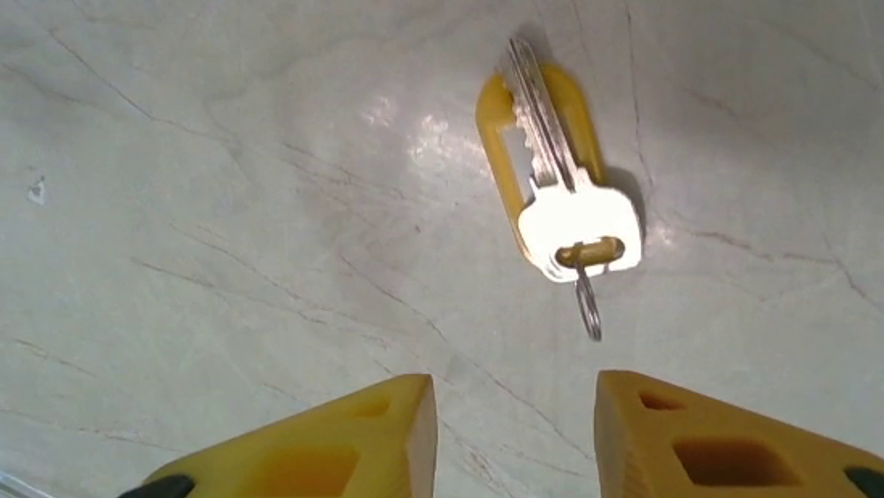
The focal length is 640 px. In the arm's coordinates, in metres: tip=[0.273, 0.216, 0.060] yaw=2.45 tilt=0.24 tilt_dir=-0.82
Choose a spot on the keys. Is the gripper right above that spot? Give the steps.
Keys: at (559, 186)
Where the gripper would land: (562, 247)
Error right in the image ≈ -0.001 m
Error up in the image ≈ 0.014 m
Image right, in the arm's axes = (cos(yaw), sin(yaw)) = (cos(2.45), sin(2.45)) = (-0.770, 0.638)
Image up, in the arm's axes = (-sin(yaw), cos(yaw)) = (-0.638, -0.770)
Move = error right × image right + error up × image up = -0.001 × (-0.770, 0.638) + 0.014 × (-0.638, -0.770) = (-0.008, -0.011) m
New position = tip + move = (0.273, 0.216) + (-0.008, -0.011) = (0.265, 0.205) m
Distance to move = √((-0.008)² + (-0.011)²) = 0.014 m
Lined up (within 0.02 m)? 0.014 < 0.02, so yes
